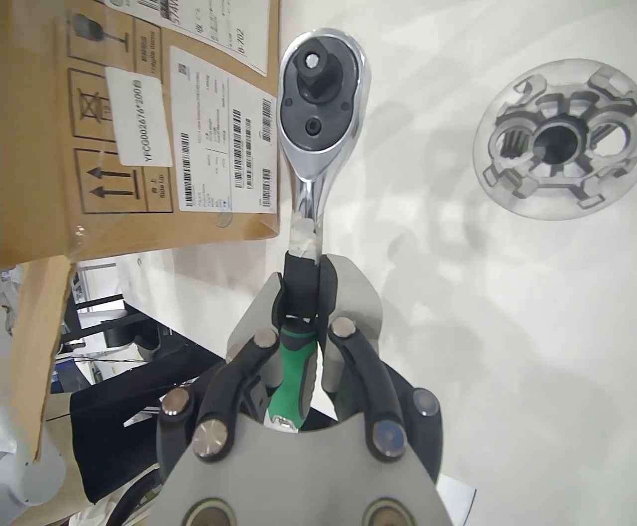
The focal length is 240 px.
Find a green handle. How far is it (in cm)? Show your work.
Location: (290, 400)
Edge pixels: (287, 420), (303, 321)
Span in the image = √((303 − 287)² + (420 − 321)²) = 100 px
Actual span ≈ 4.7 cm
Distance = focal length × actual span ÷ span in the image = 240 × 4.7 ÷ 100 = 11.3 cm
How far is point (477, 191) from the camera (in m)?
0.141
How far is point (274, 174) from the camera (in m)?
0.221
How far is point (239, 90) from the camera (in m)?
0.175
